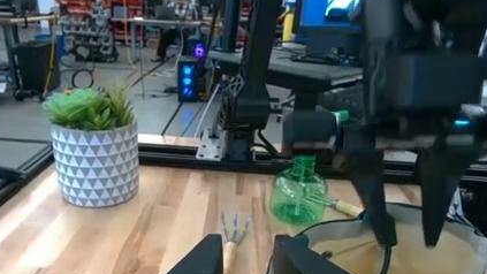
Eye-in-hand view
The estimated depth of the small fork near (x=235, y=225) from the camera is 55.7 cm.
